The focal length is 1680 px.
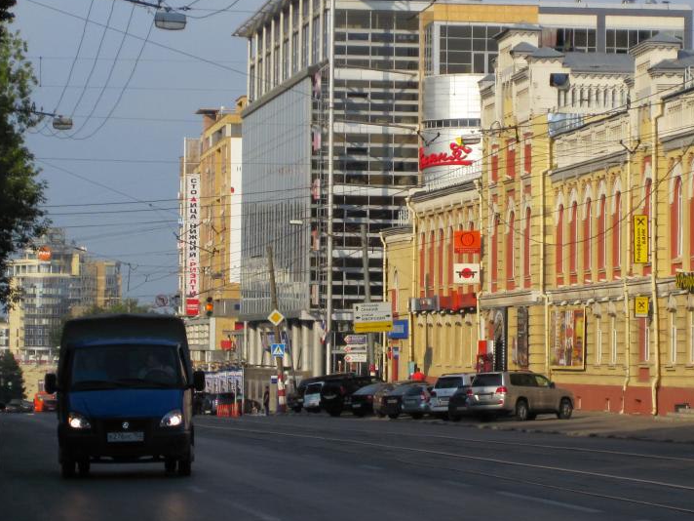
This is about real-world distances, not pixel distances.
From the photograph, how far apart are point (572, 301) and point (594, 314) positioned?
2.82 meters

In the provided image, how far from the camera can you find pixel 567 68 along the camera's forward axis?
73111mm

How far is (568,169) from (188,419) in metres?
44.2

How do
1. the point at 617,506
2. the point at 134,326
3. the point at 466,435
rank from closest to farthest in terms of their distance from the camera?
the point at 617,506 → the point at 134,326 → the point at 466,435

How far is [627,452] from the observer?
1274 inches

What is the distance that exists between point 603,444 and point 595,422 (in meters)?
15.1

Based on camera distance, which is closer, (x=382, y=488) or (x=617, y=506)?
(x=617, y=506)

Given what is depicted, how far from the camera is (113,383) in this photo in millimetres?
25015

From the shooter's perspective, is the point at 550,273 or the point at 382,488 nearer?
the point at 382,488

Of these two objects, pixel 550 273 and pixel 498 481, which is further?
pixel 550 273

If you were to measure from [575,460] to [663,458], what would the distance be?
179 centimetres

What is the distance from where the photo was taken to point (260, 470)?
86.4ft

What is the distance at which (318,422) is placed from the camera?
189 ft

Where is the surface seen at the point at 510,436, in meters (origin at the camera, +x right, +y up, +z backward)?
(4.10, -4.42, -42.38)

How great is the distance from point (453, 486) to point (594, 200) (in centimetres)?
4366

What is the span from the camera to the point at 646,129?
192 feet

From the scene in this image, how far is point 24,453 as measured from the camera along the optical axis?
3528 cm

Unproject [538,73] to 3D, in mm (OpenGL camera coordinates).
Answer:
(8225, 8015, -72027)

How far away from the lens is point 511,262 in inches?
2965

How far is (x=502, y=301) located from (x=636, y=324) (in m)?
16.8

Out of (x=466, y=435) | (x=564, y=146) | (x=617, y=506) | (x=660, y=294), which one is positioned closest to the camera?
(x=617, y=506)

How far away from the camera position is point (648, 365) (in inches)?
2277

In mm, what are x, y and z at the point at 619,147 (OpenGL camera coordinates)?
(10033, 4144, -61759)
